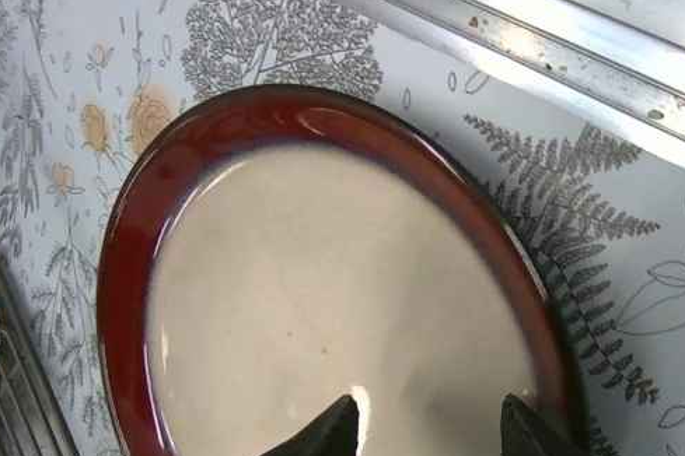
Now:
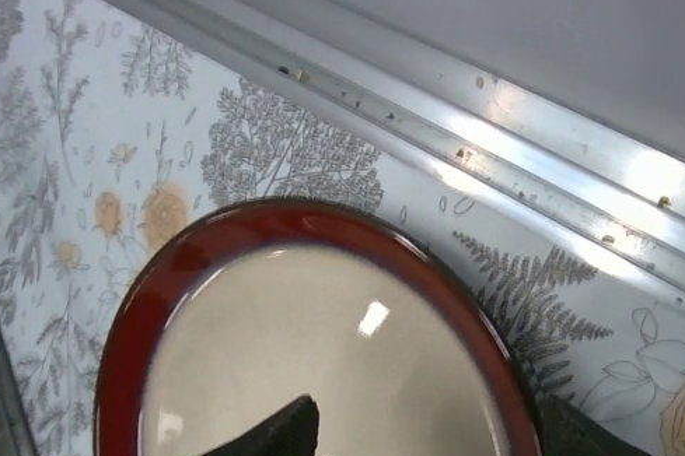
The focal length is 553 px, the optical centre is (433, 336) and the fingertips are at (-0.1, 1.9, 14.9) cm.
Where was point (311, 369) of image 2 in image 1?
[317, 288]
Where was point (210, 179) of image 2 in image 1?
[193, 78]
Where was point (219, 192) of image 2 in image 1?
[203, 92]
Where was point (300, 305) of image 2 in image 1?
[299, 216]
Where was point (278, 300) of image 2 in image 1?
[274, 211]
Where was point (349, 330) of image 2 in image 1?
[356, 243]
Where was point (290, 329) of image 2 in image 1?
[291, 244]
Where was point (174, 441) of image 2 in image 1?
[182, 371]
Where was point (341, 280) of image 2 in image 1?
[342, 185]
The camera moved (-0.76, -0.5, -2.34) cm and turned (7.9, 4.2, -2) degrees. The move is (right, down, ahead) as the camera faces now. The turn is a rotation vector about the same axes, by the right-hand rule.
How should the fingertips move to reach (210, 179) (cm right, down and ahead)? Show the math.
Match in image 1: (193, 78)
Lens distortion: small
Without the rotation = (193, 78) rotated by (-7.9, -4.2, 2) degrees = (166, 150)
Shift in x = 166 - 210 = -44 px
Pixels from centre = 166 - 433 = -267 px
Depth = (focal length * move right - pixels from centre * move ahead) / shift = (553 * (-0.76) - (-267) * (-2.34)) / (-44) = (-420.28 - 624.78) / (-44) = -1045.06 / (-44) = 23.8 cm
Right of the camera = (x - centre x) * depth / focal length = (210 - 433) * 23.8 / 553 = -9.6 cm
Down from the camera = (y - centre y) * depth / focal length = (179 - 336) * 23.8 / 553 = -6.8 cm
From the fingertips = (right, down, depth) - fingertips = (-9.6, -6.8, 23.8) - (-0.1, 1.9, 14.9) = (-9.5, -8.7, 8.9) cm
Between the fingers? no
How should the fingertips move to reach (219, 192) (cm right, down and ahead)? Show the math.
Match in image 1: (203, 92)
Lens distortion: small
Without the rotation = (203, 92) rotated by (-7.9, -4.2, 2) degrees = (174, 164)
Shift in x = 174 - 219 = -45 px
Pixels from centre = 174 - 433 = -259 px
Depth = (focal length * move right - pixels from centre * move ahead) / shift = (553 * (-0.76) - (-259) * (-2.34)) / (-45) = (-420.28 - 606.06) / (-45) = -1026.34 / (-45) = 22.8 cm
Right of the camera = (x - centre x) * depth / focal length = (219 - 433) * 22.8 / 553 = -8.8 cm
Down from the camera = (y - centre y) * depth / focal length = (192 - 336) * 22.8 / 553 = -5.9 cm
From the fingertips = (right, down, depth) - fingertips = (-8.8, -5.9, 22.8) - (-0.1, 1.9, 14.9) = (-8.7, -7.8, 7.9) cm
Between the fingers? no
